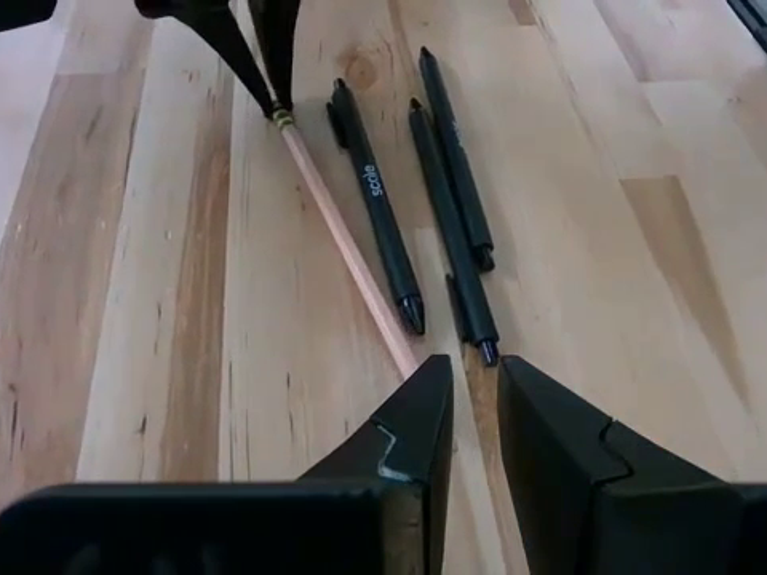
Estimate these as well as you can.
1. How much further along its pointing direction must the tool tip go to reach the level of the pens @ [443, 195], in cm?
The axial distance from the jaws to the pens @ [443, 195] is 13.1 cm.
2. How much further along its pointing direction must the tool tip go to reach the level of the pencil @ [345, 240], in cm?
The axial distance from the jaws to the pencil @ [345, 240] is 11.2 cm.
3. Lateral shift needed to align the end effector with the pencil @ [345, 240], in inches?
The left-right offset of the pencil @ [345, 240] with respect to the end effector is 1.9 in to the left.
